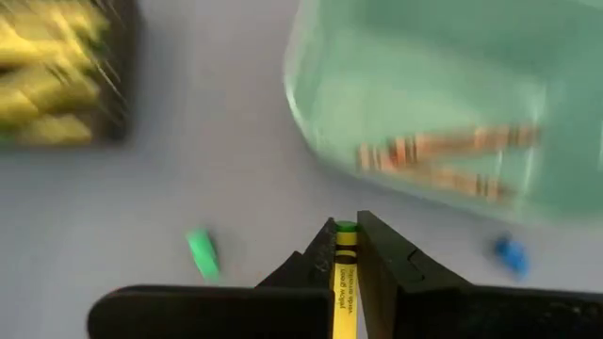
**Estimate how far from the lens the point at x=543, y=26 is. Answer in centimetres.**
Approximately 15.5 cm

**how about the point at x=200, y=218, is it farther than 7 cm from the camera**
Yes

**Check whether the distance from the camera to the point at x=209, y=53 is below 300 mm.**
Yes

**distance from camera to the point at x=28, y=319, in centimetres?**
Approximately 15.4 cm

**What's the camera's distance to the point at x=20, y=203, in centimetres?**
Approximately 16.4 cm

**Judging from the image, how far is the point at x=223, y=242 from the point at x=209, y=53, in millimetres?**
Approximately 113 mm

